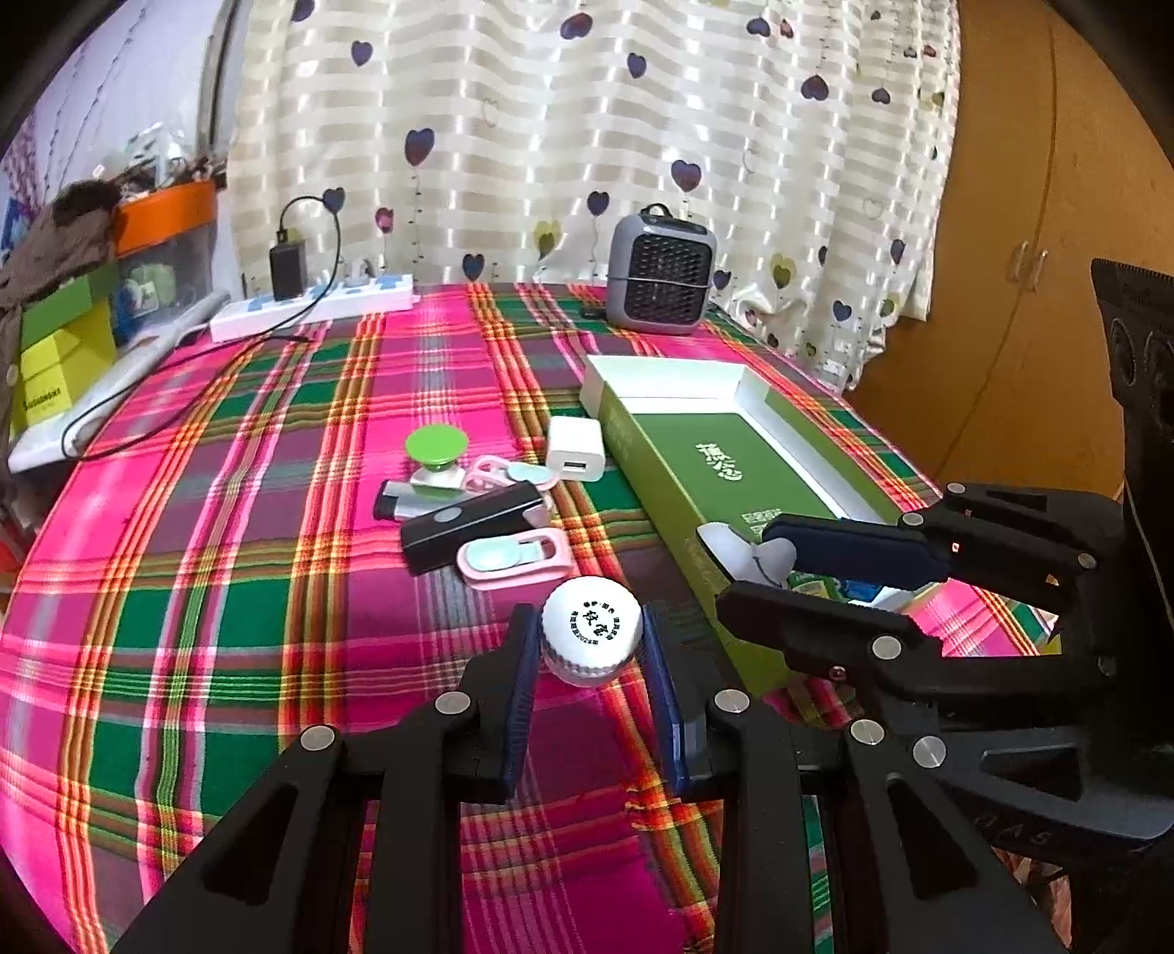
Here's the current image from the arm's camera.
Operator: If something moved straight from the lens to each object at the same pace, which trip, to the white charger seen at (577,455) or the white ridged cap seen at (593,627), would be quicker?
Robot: the white ridged cap
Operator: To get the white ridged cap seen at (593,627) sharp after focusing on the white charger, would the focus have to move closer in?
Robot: yes
